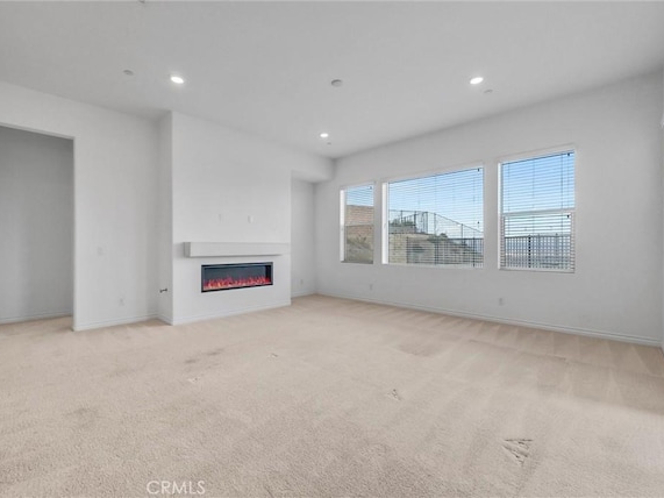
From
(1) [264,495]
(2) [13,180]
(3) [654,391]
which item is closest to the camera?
(1) [264,495]

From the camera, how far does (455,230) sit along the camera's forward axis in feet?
17.5

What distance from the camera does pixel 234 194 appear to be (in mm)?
5254

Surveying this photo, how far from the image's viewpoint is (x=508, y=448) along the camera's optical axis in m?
1.81

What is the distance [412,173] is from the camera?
578 cm

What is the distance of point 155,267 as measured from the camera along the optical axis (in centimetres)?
487

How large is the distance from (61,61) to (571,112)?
5912 millimetres

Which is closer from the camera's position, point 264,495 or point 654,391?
point 264,495

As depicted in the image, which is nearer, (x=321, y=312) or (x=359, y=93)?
(x=359, y=93)

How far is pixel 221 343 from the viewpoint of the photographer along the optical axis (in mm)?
3638

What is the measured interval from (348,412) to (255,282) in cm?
379

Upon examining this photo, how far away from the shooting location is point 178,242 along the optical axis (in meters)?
4.57

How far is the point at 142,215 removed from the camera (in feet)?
15.5

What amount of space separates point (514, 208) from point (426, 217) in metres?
1.41

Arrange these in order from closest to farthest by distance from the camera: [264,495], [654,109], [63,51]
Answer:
[264,495] → [63,51] → [654,109]

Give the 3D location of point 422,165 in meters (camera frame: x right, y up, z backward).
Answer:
(1.58, 1.46, -5.61)

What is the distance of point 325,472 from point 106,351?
2.93 meters

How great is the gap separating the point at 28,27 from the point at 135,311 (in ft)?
11.5

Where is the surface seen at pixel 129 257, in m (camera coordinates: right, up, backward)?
(-3.02, -0.13, -4.62)

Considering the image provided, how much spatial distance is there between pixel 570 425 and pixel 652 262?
2.81 meters

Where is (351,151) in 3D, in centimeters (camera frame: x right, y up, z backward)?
(40, 199, -651)

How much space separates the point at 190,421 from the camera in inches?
79.5

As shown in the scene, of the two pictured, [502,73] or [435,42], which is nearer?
[435,42]
